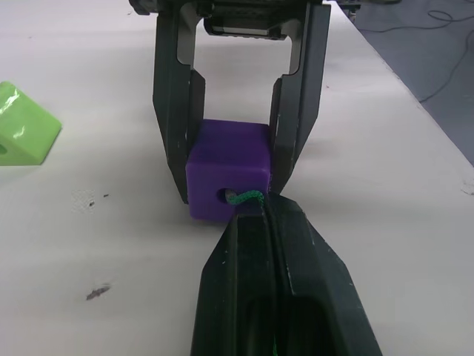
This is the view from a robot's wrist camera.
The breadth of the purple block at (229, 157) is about 27 millimetres.
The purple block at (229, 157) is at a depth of 95 millimetres.
